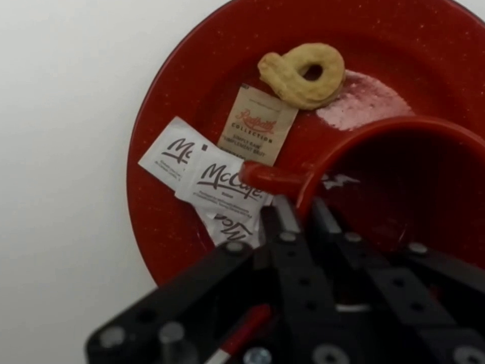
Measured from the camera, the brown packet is 248 mm away.
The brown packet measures 41 mm across.
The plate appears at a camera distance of 220 mm.
